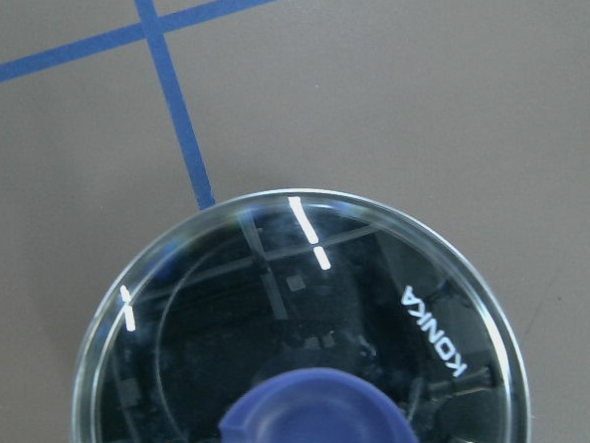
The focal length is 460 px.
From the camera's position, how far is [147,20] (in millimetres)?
269

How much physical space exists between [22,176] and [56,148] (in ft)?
0.08

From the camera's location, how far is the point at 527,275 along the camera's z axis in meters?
0.28

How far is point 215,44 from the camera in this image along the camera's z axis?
270 mm

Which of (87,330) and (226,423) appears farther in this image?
(87,330)

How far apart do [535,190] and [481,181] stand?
3.4 cm

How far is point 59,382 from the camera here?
261mm

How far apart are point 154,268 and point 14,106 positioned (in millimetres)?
130

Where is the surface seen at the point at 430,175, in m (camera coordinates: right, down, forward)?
(0.080, -0.027, 0.274)

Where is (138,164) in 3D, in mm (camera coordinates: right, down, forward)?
(-90, -33, 267)

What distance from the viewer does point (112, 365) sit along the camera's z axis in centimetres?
23.4

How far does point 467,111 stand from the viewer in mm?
276

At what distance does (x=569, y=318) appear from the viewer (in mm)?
276

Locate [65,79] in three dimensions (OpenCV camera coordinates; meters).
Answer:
(-0.133, -0.082, 0.266)

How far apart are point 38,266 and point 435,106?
24.9 centimetres

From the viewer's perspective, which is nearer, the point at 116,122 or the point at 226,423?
the point at 226,423

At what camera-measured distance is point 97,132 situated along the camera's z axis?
26.6 cm

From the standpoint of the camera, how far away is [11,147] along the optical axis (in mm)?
264

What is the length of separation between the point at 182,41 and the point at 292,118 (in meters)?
0.08

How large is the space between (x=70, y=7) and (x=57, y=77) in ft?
0.14

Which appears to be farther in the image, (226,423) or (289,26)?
(289,26)
